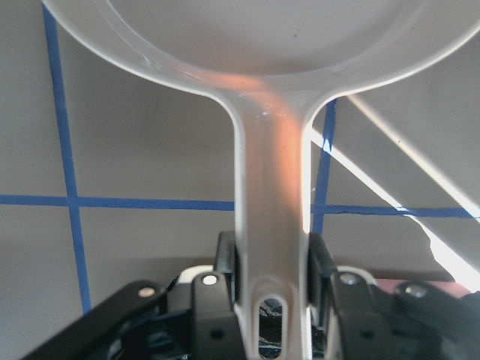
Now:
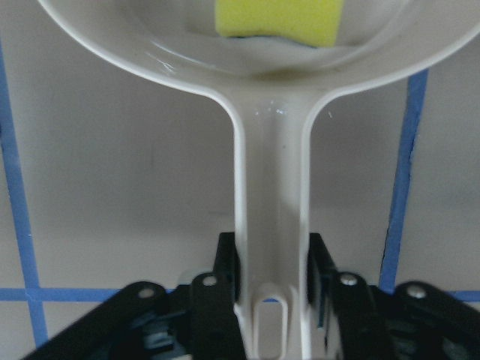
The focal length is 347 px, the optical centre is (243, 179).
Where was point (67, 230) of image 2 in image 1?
[98, 156]
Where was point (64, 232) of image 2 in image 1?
[96, 157]
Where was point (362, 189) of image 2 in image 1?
hidden
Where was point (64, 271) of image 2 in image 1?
[95, 185]
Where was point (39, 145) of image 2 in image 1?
[80, 94]
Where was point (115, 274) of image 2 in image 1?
[131, 188]
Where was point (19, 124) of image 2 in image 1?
[66, 78]
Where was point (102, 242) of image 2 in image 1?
[122, 165]
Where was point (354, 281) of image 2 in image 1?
on the gripper
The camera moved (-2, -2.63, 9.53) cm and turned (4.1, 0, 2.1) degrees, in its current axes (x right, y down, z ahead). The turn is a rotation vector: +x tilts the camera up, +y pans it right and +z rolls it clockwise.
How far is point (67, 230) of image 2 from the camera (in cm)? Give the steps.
Match in image 1: (98, 156)
Lens distortion: small
Without the rotation = (98, 156) rotated by (-4.1, 0, -2.1) degrees = (98, 186)
Disparity in y = 186 - 230 = -44 px
Pixels from centre = 186 - 179 = 7 px
Depth = (focal length · move down - pixels from centre · move ahead) / disparity = (347 · (-2.63) - 7 · 9.53) / (-44) = (-912.61 - 66.71) / (-44) = -979.32 / (-44) = 22.3 cm
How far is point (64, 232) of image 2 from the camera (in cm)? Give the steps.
Match in image 1: (96, 157)
Lens distortion: small
Without the rotation = (96, 157) rotated by (-4.1, 0, -2.1) degrees = (96, 187)
Disparity in y = 187 - 232 = -45 px
Pixels from centre = 187 - 179 = 8 px
Depth = (focal length · move down - pixels from centre · move ahead) / disparity = (347 · (-2.63) - 8 · 9.53) / (-45) = (-912.61 - 76.24) / (-45) = -988.85 / (-45) = 22.0 cm
